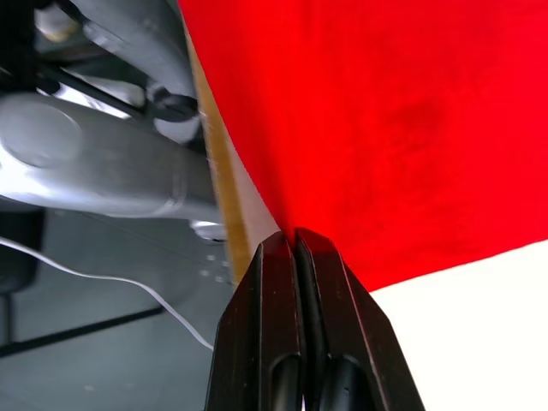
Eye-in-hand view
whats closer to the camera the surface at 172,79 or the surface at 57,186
The surface at 57,186.

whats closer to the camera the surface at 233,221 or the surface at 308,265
The surface at 308,265.

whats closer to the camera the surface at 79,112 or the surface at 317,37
The surface at 317,37.

